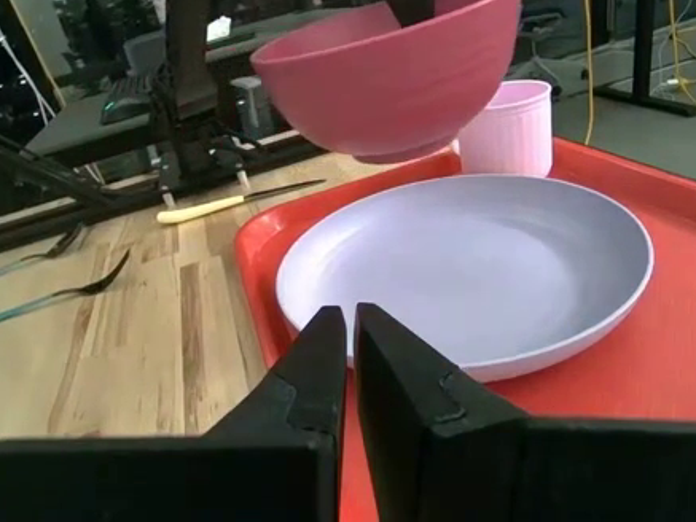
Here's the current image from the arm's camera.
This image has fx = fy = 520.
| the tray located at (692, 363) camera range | 28 cm |
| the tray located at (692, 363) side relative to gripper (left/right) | Right |
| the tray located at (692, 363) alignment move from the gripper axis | Right by 20 cm, then down by 10 cm |
